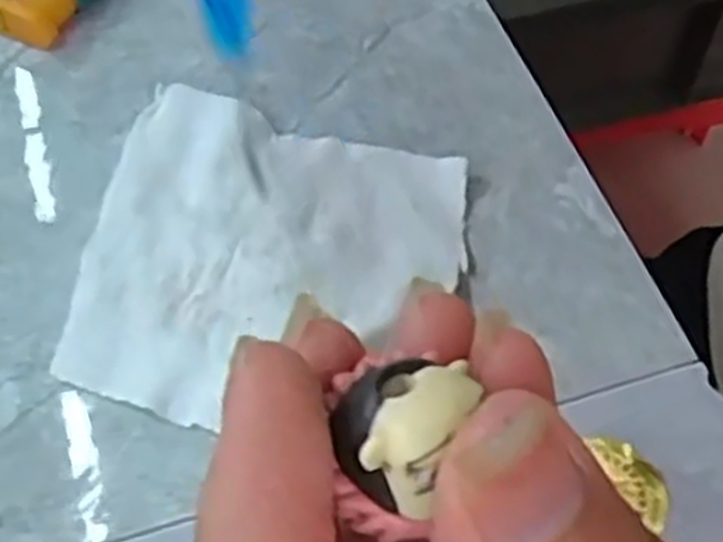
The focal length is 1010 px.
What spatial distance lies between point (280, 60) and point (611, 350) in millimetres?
89

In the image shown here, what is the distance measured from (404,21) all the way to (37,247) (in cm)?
9.3

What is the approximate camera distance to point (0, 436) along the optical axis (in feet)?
0.559

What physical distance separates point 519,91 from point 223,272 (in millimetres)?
73

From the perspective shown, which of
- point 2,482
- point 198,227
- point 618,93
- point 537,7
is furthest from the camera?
point 618,93

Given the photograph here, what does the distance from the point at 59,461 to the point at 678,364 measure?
0.105 meters

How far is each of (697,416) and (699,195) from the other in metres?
0.858

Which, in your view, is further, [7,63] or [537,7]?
[537,7]

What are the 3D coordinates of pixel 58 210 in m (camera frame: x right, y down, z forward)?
(-0.059, -0.012, 0.192)

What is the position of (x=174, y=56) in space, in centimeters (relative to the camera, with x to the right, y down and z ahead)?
(-4.0, -4.6, 21.2)

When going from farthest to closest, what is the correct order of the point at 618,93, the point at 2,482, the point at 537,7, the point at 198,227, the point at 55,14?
the point at 618,93 → the point at 537,7 → the point at 55,14 → the point at 198,227 → the point at 2,482

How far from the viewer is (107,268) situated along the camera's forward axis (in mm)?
185

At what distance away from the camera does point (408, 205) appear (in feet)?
0.628

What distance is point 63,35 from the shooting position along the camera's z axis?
216 millimetres

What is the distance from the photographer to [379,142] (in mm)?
201

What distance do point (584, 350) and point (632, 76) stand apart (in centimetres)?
39.8

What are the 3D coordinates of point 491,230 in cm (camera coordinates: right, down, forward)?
(2.4, -0.8, 19.1)

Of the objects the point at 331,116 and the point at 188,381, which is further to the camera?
the point at 331,116

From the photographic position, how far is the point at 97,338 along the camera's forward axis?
0.177 meters

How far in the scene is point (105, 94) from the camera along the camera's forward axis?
210mm

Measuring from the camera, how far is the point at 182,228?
190mm

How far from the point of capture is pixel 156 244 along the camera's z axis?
0.618 ft
